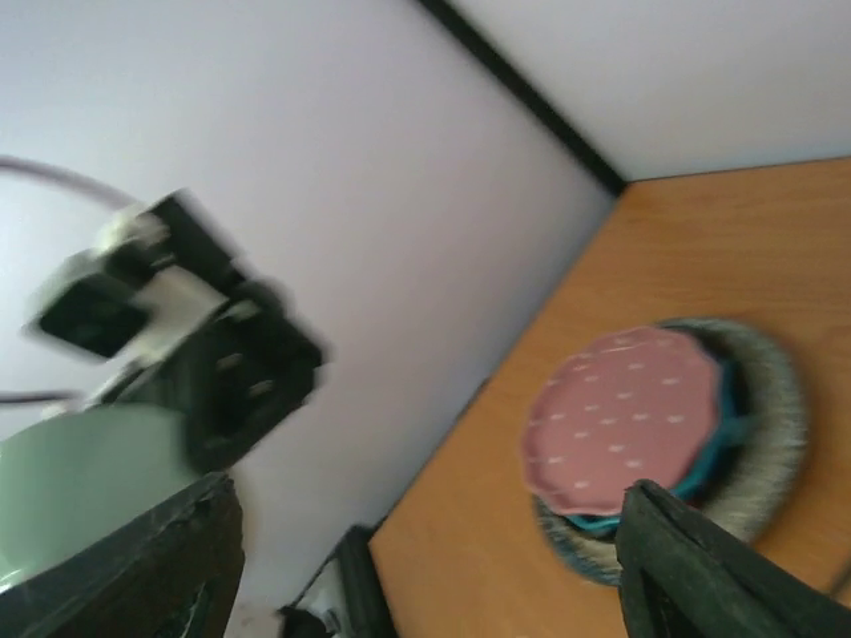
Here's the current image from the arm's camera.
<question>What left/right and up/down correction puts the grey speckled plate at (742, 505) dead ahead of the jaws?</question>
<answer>right 22.8 centimeters / down 22.4 centimeters</answer>
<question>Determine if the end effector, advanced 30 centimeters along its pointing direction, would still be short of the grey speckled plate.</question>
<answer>no</answer>
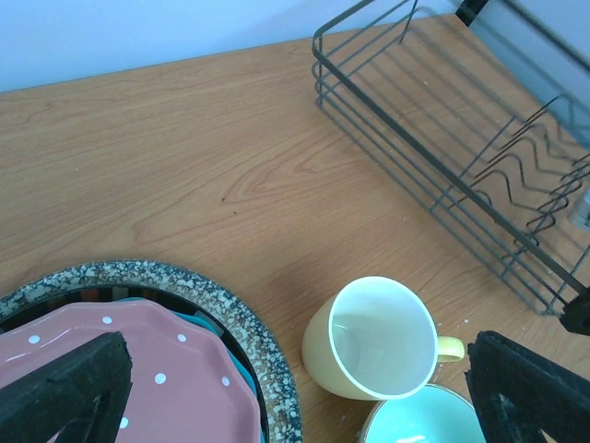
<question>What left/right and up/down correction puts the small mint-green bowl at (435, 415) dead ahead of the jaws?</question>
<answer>right 11.3 centimeters / down 19.0 centimeters</answer>
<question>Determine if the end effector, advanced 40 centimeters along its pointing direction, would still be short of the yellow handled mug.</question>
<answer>no</answer>
